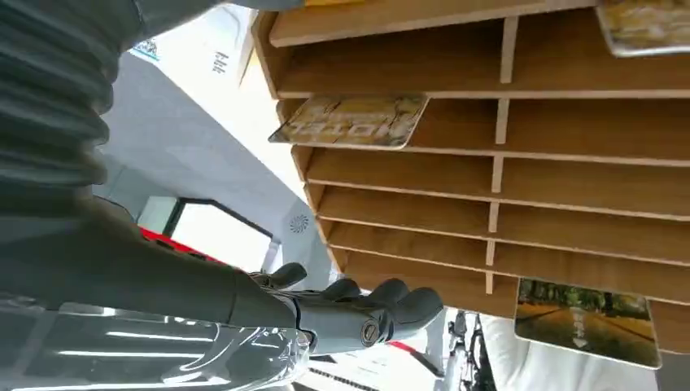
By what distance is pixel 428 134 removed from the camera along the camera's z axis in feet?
0.501

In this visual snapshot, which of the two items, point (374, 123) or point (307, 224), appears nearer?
point (374, 123)

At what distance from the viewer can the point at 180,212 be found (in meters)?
3.459

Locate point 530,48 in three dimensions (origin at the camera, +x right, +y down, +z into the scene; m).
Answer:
(0.068, -0.055, 0.129)

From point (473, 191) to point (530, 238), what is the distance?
0.036 meters

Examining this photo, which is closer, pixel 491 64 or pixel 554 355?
pixel 491 64

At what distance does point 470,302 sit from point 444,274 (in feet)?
0.073

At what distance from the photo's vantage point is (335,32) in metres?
0.134

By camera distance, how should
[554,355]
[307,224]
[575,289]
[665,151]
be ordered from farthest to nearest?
[307,224], [554,355], [575,289], [665,151]

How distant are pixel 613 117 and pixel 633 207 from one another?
35 mm

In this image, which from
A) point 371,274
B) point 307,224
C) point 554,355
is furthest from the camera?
point 307,224

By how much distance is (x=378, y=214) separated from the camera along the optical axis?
0.640 feet

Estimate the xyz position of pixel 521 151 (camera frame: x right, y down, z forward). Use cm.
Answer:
(6.8, -1.8, 13.4)

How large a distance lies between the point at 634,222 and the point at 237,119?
311mm

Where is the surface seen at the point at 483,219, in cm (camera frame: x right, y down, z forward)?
(6.8, 1.1, 17.4)

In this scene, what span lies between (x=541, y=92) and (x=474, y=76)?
0.077 ft

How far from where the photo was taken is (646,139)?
12.2cm

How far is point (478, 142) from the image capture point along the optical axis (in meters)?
0.143

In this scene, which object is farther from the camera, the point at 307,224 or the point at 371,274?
the point at 307,224

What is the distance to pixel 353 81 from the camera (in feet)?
0.488

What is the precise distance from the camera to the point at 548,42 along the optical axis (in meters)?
0.128

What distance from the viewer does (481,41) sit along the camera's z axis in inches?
5.48

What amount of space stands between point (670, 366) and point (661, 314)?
79mm
